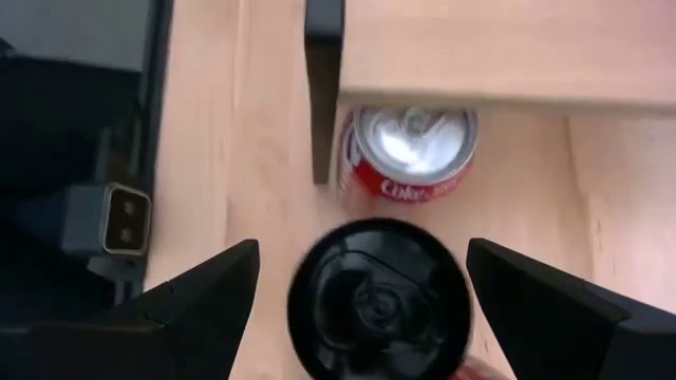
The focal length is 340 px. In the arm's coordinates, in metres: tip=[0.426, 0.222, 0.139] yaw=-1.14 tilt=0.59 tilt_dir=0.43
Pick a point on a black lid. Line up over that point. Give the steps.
Black lid: pixel (378, 305)
Going straight down, the gripper lands at: (367, 249)
Offset right in the picture ≈ 0.002 m
Offset up in the picture ≈ -0.016 m
Picture right, in the arm's axes = (cos(yaw), sin(yaw)) = (cos(-1.14), sin(-1.14)) = (0.418, -0.909)
Picture up, in the arm's axes = (-sin(yaw), cos(yaw)) = (0.909, 0.418)
Move = offset right * picture right + offset up * picture up = 0.002 * (0.418, -0.909) + (-0.016) * (0.909, 0.418) = (-0.014, -0.009) m
New position = tip + move = (0.426, 0.222) + (-0.014, -0.009) = (0.412, 0.213) m
Length of the move = sqrt((-0.014)^2 + (-0.009)^2) = 0.017 m
Lined up already (within 0.02 m)? 0.017 < 0.02, so yes
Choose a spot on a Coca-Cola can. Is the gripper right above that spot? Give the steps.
Coca-Cola can: pixel (409, 146)
Going straight down, the gripper lands at: (367, 249)
Offset right in the picture ≈ 0.022 m
Offset up in the picture ≈ 0.045 m
Picture right, in the arm's axes = (cos(yaw), sin(yaw)) = (cos(-1.14), sin(-1.14)) = (0.418, -0.909)
Picture up, in the arm's axes = (-sin(yaw), cos(yaw)) = (0.909, 0.418)
Move = offset right * picture right + offset up * picture up = 0.022 * (0.418, -0.909) + 0.045 * (0.909, 0.418) = (0.050, -0.001) m
New position = tip + move = (0.426, 0.222) + (0.050, -0.001) = (0.476, 0.221) m
Length of the move = sqrt(0.050^2 + (-0.001)^2) = 0.050 m
Lined up (within 0.02 m)? 0.050 >= 0.02, so no
